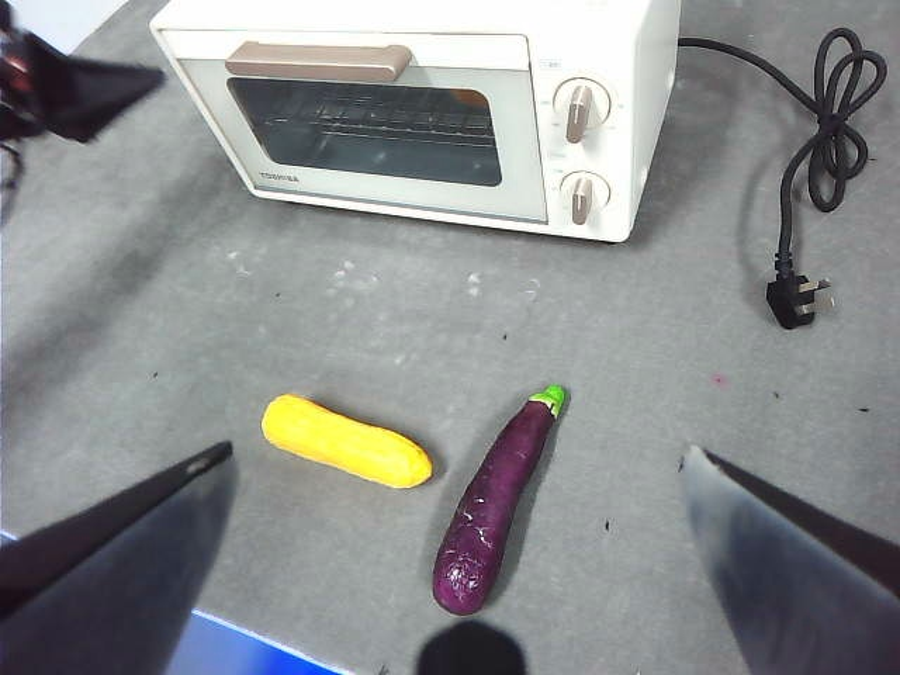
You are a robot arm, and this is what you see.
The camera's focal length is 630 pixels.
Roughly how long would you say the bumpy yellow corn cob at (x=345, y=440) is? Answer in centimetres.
13.2
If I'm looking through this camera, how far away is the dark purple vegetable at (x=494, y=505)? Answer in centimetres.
38.5
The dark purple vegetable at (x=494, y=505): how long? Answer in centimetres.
15.0
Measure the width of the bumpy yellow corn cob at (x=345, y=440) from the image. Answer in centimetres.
3.5
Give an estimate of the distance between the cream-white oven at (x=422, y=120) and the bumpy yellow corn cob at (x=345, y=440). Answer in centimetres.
23.8
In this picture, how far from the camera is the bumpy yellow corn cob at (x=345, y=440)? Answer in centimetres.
43.1
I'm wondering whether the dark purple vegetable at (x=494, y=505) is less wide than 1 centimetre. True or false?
False
